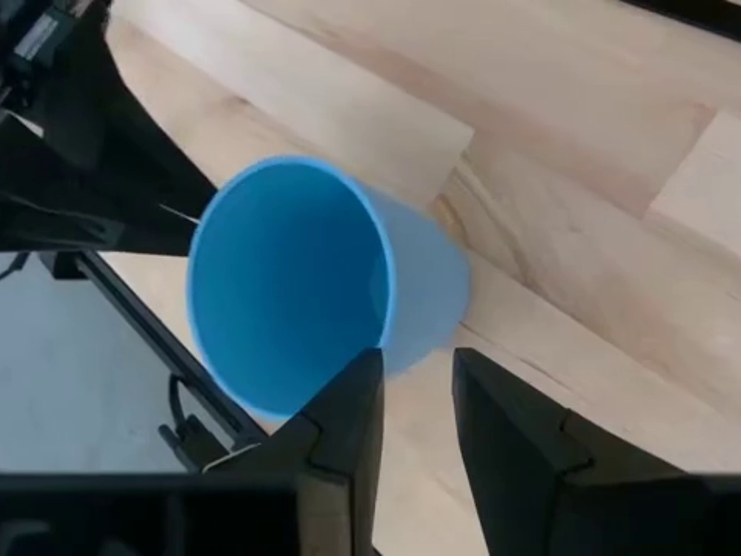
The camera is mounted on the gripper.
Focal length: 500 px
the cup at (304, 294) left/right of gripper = Left
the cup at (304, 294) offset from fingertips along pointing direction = 9 centimeters
